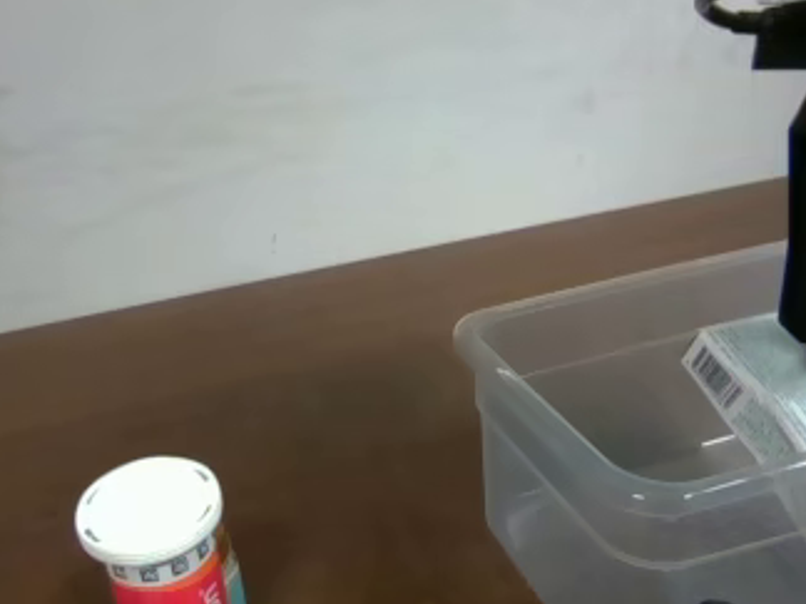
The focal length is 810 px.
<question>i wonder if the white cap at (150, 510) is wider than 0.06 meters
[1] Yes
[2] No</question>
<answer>2</answer>
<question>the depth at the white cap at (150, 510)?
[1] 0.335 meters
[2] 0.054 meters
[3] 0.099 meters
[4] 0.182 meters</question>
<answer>4</answer>
